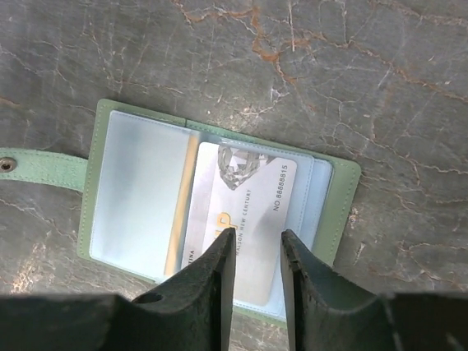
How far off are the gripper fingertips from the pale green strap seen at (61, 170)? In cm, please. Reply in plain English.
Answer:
14.6cm in a straight line.
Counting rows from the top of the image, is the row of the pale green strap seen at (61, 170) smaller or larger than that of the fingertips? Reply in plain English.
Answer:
The row number is smaller for the pale green strap seen at (61, 170).
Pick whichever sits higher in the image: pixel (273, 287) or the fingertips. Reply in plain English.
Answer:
In the image, the fingertips appear higher than pixel (273, 287).
